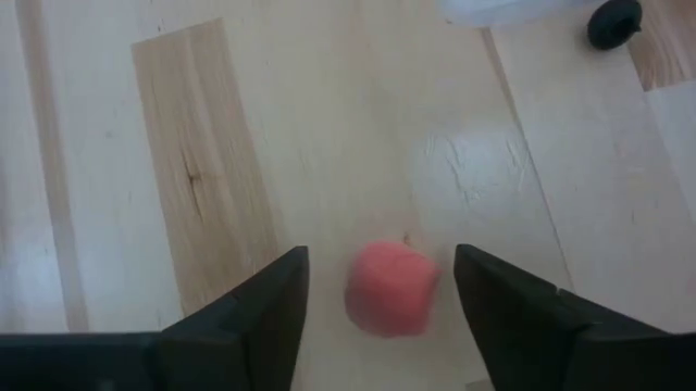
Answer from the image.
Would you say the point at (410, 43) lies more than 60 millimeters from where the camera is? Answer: yes
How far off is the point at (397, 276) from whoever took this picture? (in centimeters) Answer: I'd estimate 11.6 centimeters.
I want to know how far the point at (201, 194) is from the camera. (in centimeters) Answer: It's about 13.0 centimeters away.
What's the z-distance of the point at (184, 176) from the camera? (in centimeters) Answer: Depth: 13.2 centimeters.
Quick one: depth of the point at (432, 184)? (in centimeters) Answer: Roughly 12.5 centimeters.
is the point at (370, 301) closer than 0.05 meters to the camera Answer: no
